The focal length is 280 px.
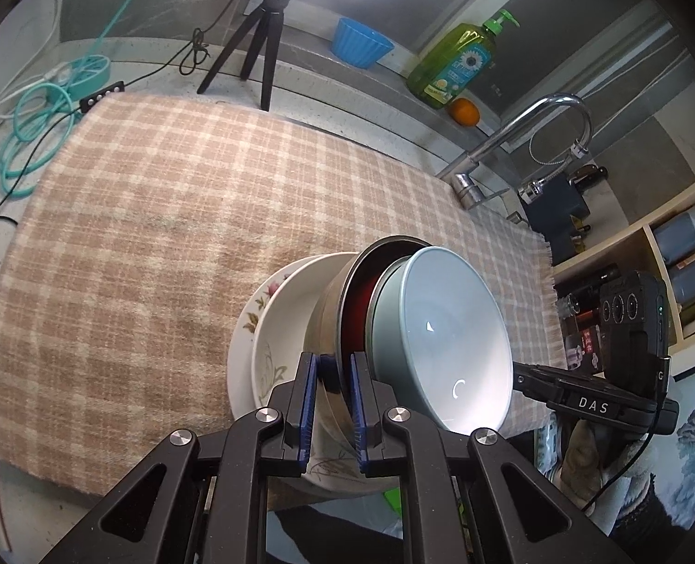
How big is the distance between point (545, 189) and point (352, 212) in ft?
2.175

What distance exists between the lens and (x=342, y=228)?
0.295m

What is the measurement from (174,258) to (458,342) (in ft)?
0.701

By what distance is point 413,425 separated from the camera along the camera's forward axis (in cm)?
7.4

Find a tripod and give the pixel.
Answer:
[257,44]

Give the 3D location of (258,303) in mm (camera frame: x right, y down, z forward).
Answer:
(-63, 15, 193)

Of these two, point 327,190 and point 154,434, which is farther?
point 327,190

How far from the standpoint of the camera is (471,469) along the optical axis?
6.2 cm

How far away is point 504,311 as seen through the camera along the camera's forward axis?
42.4 centimetres

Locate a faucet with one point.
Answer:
(504, 132)

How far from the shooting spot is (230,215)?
0.231 m

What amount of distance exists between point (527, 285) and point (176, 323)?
611mm

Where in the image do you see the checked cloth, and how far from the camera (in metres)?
[156,238], 0.193 metres

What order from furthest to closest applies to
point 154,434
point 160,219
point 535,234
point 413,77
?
1. point 535,234
2. point 413,77
3. point 160,219
4. point 154,434

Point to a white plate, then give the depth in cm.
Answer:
(289, 312), 18.3 cm

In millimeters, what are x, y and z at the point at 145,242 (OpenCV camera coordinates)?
(-163, -33, 187)

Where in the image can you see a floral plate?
(255, 312)

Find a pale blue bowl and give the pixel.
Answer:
(451,330)

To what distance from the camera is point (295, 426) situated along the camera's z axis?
7.4 centimetres

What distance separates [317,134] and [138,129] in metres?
0.229

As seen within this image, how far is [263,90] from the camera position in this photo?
1.071ft

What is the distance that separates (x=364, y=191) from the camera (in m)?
0.340

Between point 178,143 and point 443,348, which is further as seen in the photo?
point 178,143
